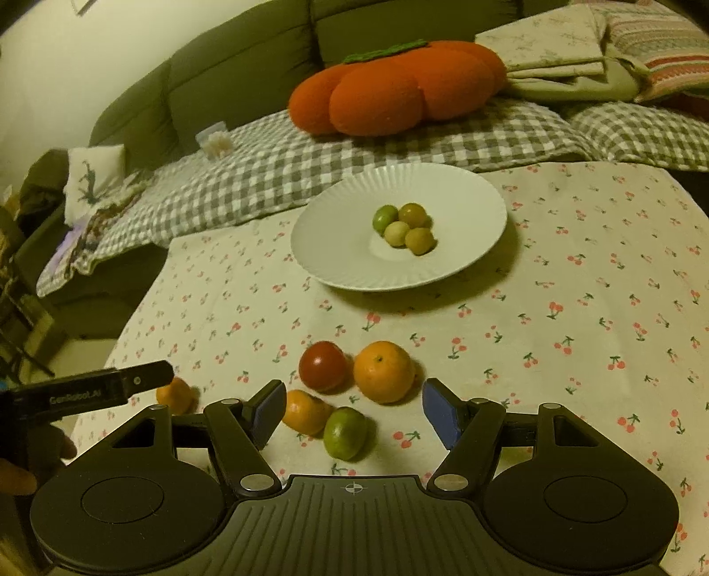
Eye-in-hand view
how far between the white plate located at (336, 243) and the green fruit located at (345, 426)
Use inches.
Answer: ~7.7 in
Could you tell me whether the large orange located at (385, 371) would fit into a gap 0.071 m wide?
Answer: Yes
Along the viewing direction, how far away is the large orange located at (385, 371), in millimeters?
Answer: ~208 mm
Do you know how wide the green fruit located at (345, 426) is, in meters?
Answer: ~0.027 m
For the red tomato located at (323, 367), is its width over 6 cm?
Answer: No
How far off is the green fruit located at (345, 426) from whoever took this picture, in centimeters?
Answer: ~19.7 cm
